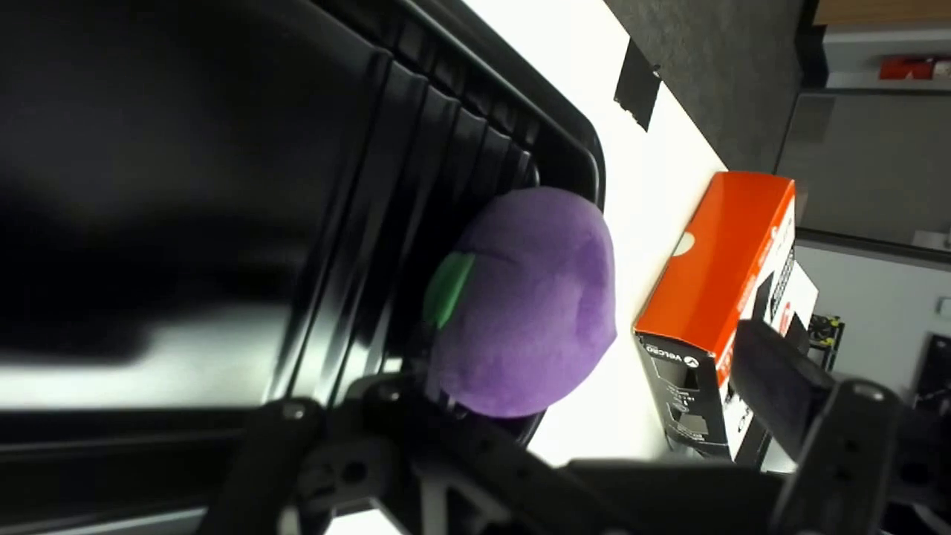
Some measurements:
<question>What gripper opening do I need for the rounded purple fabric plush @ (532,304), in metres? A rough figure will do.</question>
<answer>0.07</answer>
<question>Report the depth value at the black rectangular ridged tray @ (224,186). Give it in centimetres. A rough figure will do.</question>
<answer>14</answer>
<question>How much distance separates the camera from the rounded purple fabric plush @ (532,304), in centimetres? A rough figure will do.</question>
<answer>17</answer>
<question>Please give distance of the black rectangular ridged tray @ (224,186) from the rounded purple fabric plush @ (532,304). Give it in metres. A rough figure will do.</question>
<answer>0.09</answer>
